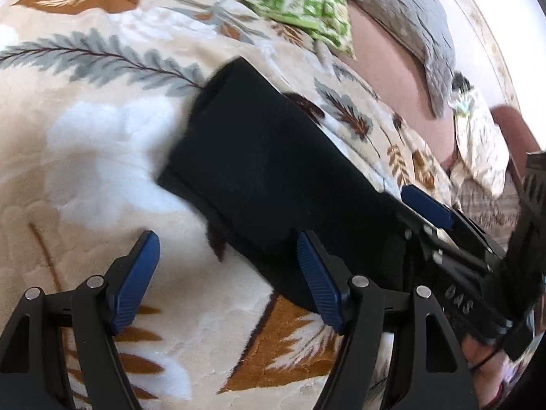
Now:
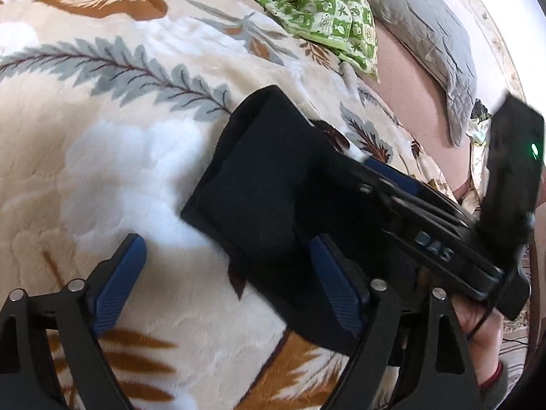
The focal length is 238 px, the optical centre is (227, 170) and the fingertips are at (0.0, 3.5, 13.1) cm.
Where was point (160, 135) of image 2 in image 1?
[134, 111]
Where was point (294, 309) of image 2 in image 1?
[279, 272]
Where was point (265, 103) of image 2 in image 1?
[230, 73]
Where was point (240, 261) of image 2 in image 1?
[218, 223]
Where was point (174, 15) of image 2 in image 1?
[145, 6]
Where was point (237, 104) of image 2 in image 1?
[207, 80]
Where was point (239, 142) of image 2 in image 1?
[204, 112]
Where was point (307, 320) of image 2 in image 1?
[294, 285]
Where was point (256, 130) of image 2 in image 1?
[223, 97]
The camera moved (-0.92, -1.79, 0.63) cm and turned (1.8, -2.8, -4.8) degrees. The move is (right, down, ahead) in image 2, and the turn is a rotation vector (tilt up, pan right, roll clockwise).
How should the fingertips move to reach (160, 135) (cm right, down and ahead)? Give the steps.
In image 1: (134, 111)
Lens distortion: too large to triangulate
Depth by eye ≈ 14.7 cm
Right of the camera ≈ -4.3 cm
Down from the camera ≈ -2.3 cm
From the fingertips = (right, down, depth) − fingertips = (-4.3, -2.3, 14.7) − (0.0, 3.5, 13.1) = (-4.3, -5.8, 1.6) cm
Would the fingertips close on that exact spot? no
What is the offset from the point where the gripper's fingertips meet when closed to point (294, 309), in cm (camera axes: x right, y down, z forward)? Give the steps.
In image 1: (279, 272)
Lens distortion: too large to triangulate
Depth by eye ≈ 12.2 cm
Right of the camera ≈ 4.0 cm
Down from the camera ≈ 8.4 cm
From the fingertips = (right, down, depth) − fingertips = (4.0, 8.4, 12.2) − (0.0, 3.5, 13.1) = (4.0, 4.9, -0.9) cm
Would the fingertips close on that exact spot? no
